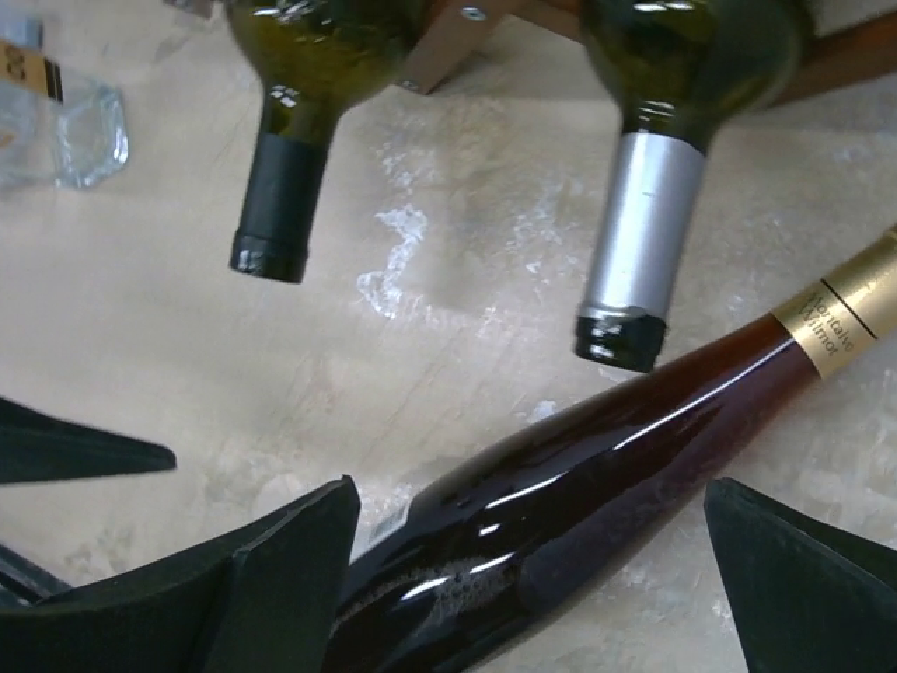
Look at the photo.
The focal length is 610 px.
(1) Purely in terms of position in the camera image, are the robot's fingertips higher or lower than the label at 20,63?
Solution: lower
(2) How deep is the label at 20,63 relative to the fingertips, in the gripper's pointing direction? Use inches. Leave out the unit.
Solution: 11.6
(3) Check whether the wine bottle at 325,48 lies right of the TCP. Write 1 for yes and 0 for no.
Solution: 0
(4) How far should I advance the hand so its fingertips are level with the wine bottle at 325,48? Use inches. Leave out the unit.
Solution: 6.4
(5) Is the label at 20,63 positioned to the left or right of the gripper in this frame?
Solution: left
